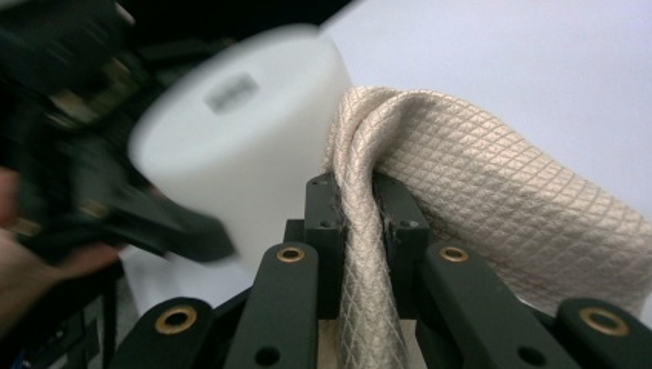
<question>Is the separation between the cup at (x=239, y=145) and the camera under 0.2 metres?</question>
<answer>Yep</answer>
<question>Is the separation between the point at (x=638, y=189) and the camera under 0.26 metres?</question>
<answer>Yep</answer>
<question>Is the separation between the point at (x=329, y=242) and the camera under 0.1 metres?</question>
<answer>Yep</answer>
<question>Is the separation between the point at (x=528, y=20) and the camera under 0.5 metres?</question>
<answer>Yep</answer>
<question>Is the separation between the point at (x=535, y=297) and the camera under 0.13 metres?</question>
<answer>Yep</answer>
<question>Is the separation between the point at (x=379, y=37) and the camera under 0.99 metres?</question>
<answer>Yep</answer>
